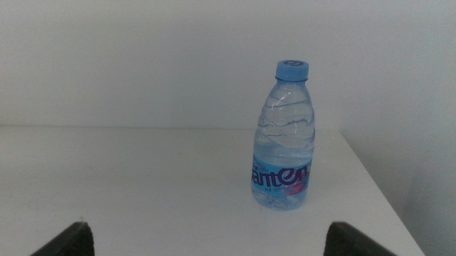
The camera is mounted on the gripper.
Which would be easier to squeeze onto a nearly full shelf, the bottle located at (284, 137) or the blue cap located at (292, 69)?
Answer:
the blue cap
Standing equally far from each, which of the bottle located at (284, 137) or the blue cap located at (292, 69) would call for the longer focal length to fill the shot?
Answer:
the blue cap
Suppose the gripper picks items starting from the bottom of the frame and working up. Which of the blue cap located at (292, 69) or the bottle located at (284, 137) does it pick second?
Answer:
the blue cap
